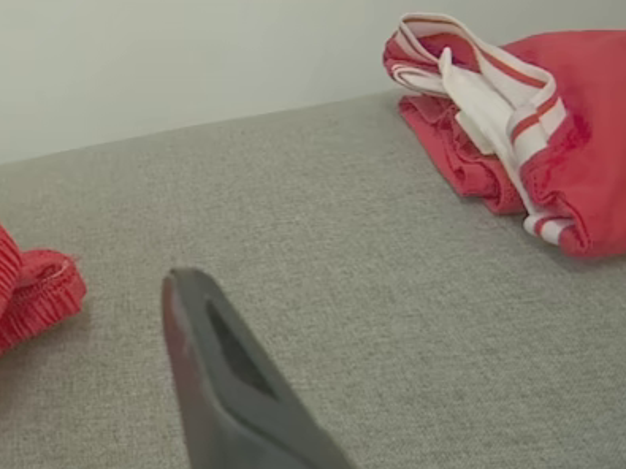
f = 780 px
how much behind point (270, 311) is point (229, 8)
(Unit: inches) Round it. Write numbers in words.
Twelve inches.
